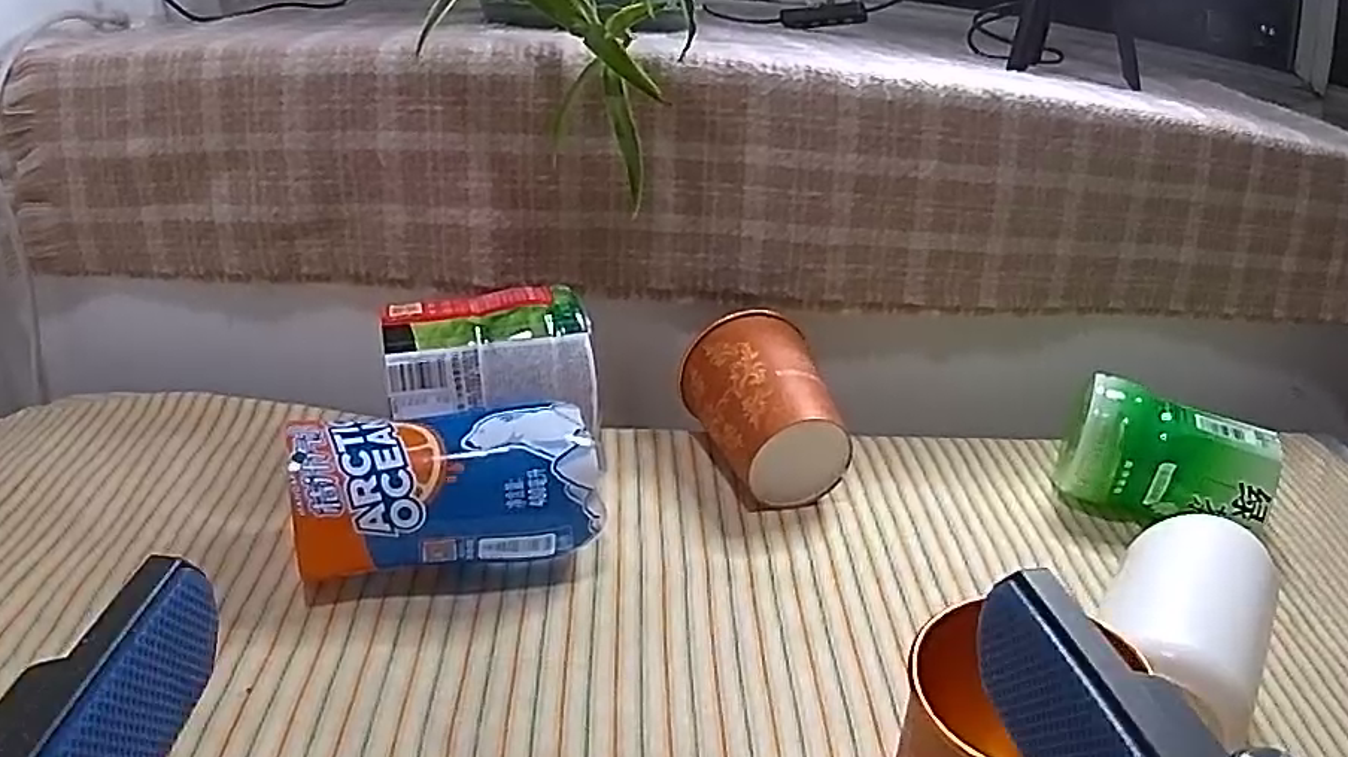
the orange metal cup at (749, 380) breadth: 2.4 inches.
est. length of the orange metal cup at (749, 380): 4.0 inches.
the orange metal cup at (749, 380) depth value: 16.7 inches.
